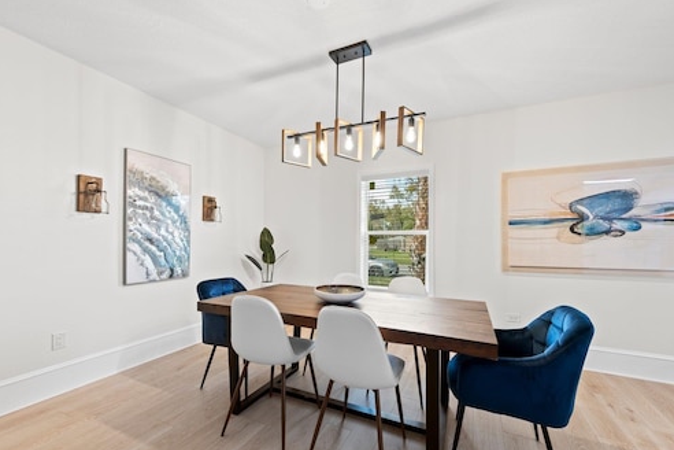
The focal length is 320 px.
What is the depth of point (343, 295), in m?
2.102
